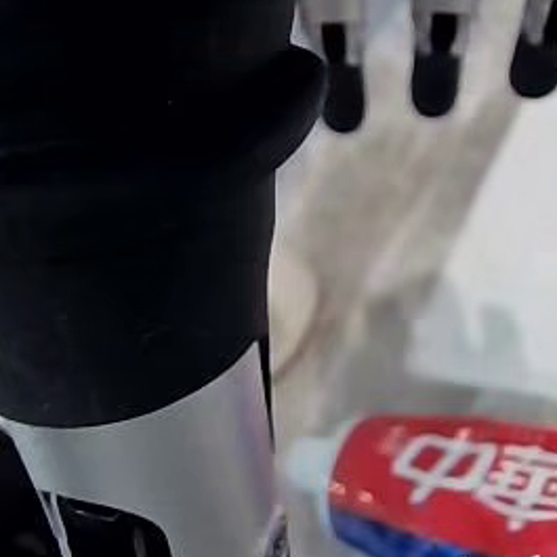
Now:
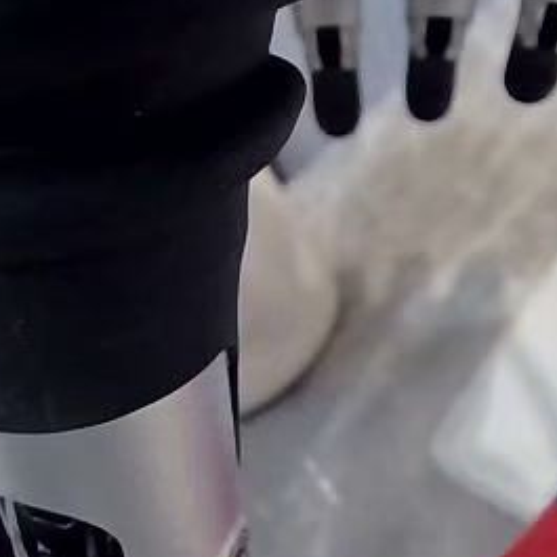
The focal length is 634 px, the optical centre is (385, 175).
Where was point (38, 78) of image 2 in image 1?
on the gripper
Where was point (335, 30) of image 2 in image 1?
on the gripper
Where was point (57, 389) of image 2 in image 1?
on the gripper
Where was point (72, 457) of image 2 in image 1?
on the gripper
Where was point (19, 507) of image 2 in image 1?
on the gripper
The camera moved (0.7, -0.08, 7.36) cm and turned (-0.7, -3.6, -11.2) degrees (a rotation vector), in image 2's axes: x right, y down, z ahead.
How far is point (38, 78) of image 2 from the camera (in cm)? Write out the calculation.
Same point in image 1: it moves with the camera, so can't triangulate
Estimated depth ≈ 4.5 cm
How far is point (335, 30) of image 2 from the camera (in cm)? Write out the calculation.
Same point in image 1: it moves with the camera, so can't triangulate
Estimated depth ≈ 13.3 cm
